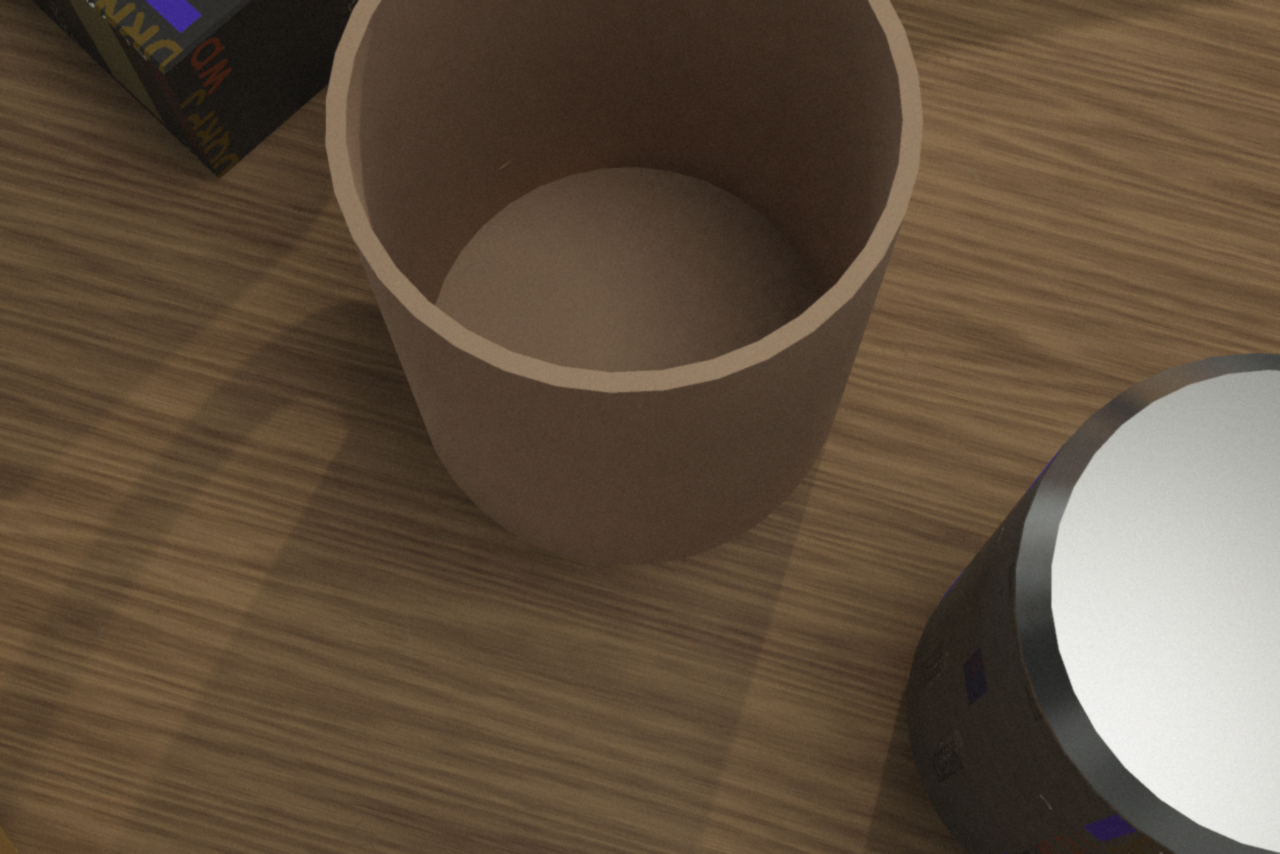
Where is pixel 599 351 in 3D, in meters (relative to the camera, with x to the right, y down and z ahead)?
(-0.008, -0.015, 0.357)

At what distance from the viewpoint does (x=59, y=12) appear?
0.37m

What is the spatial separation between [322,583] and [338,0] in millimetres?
119

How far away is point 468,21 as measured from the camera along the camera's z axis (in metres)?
0.29

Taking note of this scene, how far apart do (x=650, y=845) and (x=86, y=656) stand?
116 mm

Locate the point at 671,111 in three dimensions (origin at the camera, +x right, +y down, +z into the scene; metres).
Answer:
(0.006, -0.062, 0.343)

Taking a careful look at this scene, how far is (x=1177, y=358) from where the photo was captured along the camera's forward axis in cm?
36.0

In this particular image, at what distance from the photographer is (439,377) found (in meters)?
0.27

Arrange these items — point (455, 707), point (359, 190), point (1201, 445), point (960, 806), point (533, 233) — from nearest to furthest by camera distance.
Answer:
1. point (1201, 445)
2. point (359, 190)
3. point (960, 806)
4. point (455, 707)
5. point (533, 233)

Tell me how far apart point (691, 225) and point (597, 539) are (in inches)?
2.96

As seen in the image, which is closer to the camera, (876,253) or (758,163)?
(876,253)

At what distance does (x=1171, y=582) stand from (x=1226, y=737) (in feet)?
0.07

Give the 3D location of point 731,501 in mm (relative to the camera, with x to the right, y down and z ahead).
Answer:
(17, 14, 317)

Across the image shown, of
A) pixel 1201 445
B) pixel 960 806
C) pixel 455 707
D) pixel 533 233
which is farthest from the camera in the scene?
pixel 533 233

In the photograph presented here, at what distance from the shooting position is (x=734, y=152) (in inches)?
13.75

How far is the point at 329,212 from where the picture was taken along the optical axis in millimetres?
370

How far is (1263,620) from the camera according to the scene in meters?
0.23

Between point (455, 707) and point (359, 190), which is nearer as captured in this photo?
point (359, 190)

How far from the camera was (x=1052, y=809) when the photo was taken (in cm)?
25.4

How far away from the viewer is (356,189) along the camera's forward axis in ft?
0.84

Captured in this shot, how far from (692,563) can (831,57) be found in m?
0.11

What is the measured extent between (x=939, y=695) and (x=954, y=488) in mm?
65

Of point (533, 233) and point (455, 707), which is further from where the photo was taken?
point (533, 233)
